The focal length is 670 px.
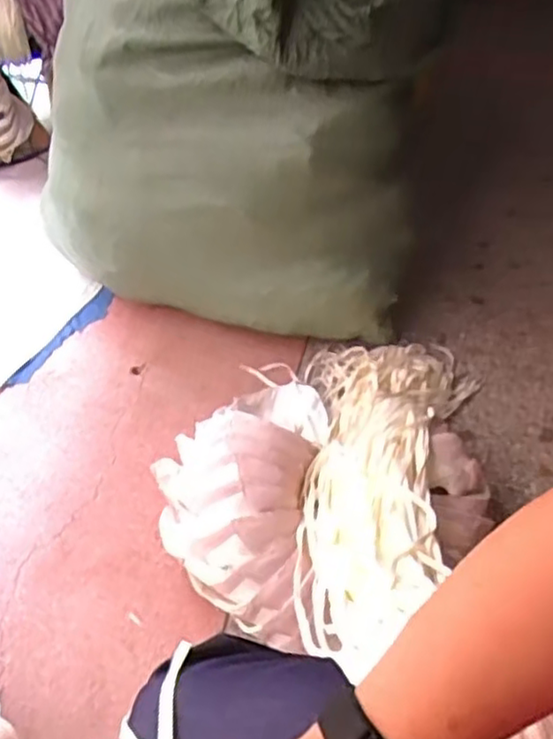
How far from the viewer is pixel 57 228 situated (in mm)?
1222

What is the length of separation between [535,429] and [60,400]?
82.7cm

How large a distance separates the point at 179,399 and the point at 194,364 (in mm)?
90

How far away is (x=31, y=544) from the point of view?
97.2 cm

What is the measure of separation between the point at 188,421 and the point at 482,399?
1.711 ft

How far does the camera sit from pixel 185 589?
3.055 ft

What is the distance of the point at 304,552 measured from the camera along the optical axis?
2.779 feet

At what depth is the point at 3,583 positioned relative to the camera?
92.3cm

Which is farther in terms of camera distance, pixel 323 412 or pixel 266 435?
pixel 323 412

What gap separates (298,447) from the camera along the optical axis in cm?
93.3

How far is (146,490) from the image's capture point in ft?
3.388

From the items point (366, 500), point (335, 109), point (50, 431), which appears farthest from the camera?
point (50, 431)

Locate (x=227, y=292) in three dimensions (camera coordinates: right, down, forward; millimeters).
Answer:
(-88, -138, 1177)

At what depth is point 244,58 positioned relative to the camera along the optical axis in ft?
3.220

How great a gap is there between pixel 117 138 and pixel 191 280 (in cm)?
27.2

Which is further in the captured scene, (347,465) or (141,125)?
(141,125)

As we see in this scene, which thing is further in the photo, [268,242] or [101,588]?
[268,242]

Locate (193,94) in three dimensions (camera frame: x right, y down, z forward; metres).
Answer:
(-0.132, -0.436, 1.025)

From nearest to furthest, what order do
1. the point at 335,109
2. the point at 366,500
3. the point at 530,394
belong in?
the point at 366,500 → the point at 335,109 → the point at 530,394

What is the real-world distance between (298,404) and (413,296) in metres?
0.426

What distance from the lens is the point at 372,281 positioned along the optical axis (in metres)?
1.200

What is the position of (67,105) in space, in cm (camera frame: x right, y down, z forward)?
(-35.4, -44.6, 108.9)

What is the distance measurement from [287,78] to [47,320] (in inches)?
31.62
